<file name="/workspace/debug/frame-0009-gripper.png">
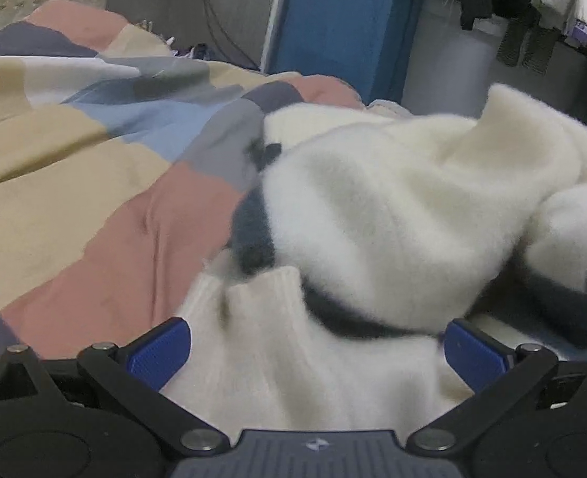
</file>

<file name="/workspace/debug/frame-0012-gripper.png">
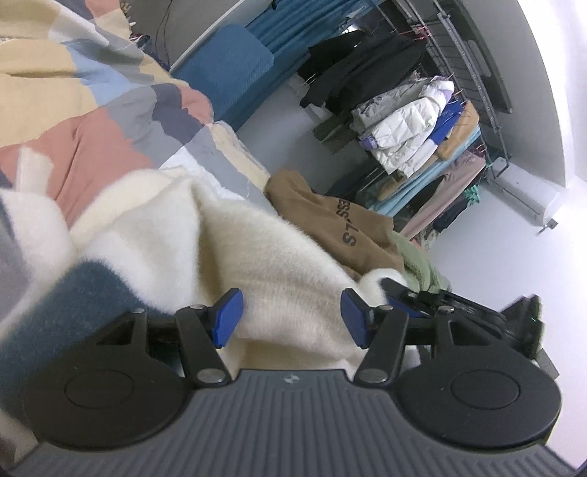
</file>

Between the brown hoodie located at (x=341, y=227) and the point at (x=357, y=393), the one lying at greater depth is the brown hoodie located at (x=341, y=227).
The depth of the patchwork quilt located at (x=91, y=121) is 262 mm.
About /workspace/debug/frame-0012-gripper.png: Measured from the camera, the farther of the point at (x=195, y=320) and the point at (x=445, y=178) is the point at (x=445, y=178).
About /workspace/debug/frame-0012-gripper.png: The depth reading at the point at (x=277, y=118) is 2303 mm.
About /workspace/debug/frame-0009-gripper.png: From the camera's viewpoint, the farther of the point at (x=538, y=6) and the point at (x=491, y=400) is the point at (x=538, y=6).
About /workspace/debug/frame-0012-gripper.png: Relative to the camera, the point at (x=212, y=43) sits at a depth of 1162 mm.
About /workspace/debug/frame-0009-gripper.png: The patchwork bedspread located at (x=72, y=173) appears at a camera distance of 278 mm.
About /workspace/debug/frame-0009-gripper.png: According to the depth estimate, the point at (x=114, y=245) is 226 mm from the camera.
